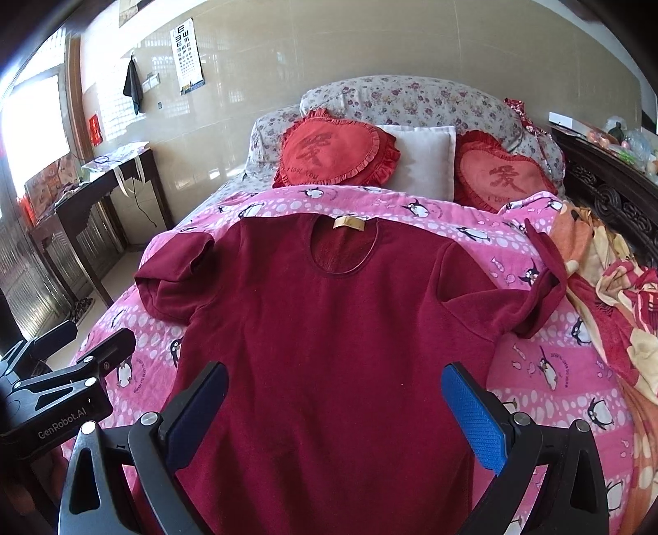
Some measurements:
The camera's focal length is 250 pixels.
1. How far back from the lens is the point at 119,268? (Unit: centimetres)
About 161.4 cm
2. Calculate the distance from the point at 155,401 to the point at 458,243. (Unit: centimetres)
About 45.8 cm
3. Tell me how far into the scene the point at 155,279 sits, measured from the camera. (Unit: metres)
About 0.362 m
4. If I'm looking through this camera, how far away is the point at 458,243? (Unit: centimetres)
About 32.2 cm
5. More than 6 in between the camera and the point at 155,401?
Yes
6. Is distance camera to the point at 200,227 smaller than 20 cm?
No
